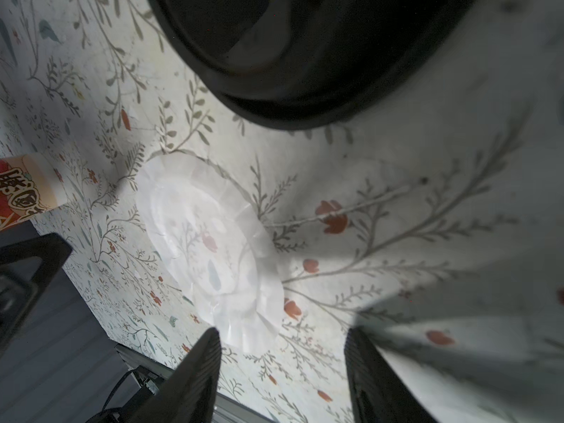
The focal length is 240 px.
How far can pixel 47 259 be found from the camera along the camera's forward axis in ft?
0.475

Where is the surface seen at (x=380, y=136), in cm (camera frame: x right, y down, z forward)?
(2.8, -2.0, 6.6)

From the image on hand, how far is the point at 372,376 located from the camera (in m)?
0.071

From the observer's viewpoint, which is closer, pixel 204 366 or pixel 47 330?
pixel 204 366

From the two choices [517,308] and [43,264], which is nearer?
[517,308]

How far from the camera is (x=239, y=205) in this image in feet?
0.372

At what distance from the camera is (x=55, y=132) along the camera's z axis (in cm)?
22.0

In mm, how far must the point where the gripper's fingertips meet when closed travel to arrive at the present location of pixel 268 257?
37

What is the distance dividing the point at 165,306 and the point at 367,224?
23.6 cm

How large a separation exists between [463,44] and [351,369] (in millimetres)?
99

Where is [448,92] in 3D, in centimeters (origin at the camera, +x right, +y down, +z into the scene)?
(3.8, -2.6, 5.3)

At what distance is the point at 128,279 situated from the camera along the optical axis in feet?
0.922

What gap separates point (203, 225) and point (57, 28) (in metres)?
0.142

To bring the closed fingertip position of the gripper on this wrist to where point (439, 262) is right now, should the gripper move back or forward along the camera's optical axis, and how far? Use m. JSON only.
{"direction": "back", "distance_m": 0.025}

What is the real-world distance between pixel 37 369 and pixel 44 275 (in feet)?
2.181

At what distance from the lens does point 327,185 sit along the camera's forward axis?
8.2 centimetres

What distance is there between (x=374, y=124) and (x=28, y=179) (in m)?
0.352

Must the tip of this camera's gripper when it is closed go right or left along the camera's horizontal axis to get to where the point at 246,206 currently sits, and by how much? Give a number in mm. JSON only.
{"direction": "left", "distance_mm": 19}

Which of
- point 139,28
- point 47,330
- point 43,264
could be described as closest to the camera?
point 139,28

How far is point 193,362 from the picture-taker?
0.256 ft

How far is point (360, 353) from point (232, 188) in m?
0.080

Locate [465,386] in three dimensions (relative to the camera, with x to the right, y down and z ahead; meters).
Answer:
(0.064, 0.056, 0.082)

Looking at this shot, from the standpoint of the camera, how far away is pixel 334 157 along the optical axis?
77 millimetres

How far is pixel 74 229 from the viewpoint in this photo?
0.337m

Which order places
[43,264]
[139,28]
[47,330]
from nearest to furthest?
[139,28] → [43,264] → [47,330]

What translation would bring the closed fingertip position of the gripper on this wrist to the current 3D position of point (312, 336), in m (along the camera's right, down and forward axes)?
(0.013, 0.010, 0.026)

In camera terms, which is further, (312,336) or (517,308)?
(312,336)
